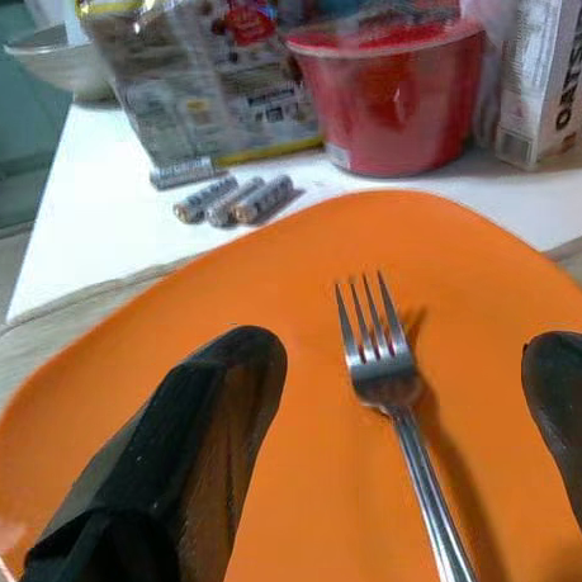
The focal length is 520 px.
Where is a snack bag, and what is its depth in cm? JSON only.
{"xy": [207, 76], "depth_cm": 33.1}
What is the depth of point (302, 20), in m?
0.318
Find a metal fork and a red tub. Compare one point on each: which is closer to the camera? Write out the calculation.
Metal fork: at (389, 381), depth ≈ 18.5 cm
Red tub: at (389, 89), depth ≈ 28.8 cm
Compare the depths: 18.5 < 28.8
Closer to the camera: metal fork
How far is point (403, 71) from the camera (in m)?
0.280
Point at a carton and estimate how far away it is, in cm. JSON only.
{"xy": [548, 76], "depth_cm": 27.2}
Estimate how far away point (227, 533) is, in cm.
7.6
